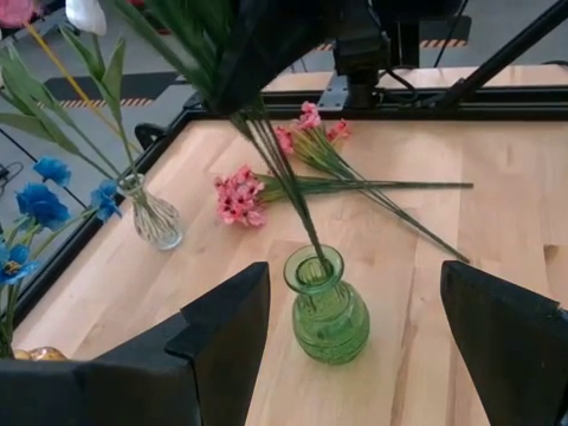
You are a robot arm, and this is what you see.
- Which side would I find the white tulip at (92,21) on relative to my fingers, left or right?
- left
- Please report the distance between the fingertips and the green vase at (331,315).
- roughly 9.3 inches
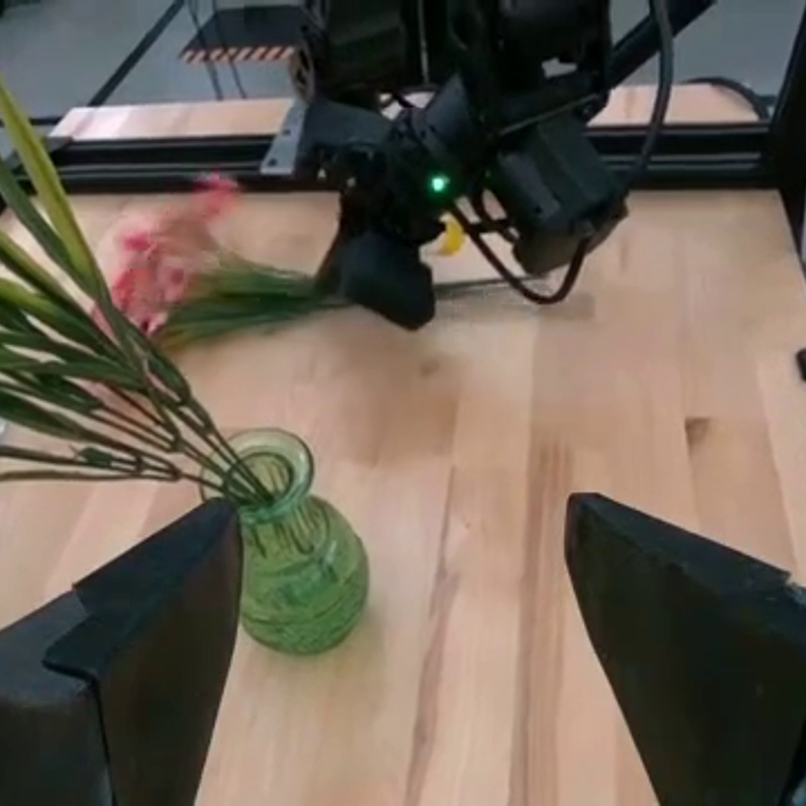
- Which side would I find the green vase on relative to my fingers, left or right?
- left
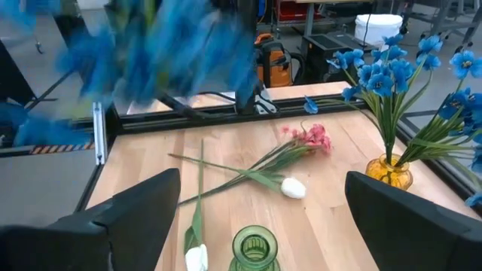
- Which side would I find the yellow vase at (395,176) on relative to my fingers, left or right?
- right
